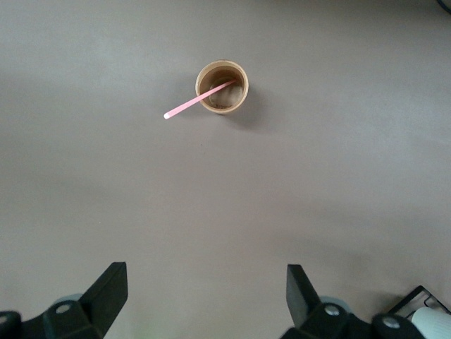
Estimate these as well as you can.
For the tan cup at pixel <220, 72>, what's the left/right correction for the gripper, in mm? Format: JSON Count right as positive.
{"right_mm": 2}

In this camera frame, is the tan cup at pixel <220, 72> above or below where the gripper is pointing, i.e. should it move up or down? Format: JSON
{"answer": "up"}

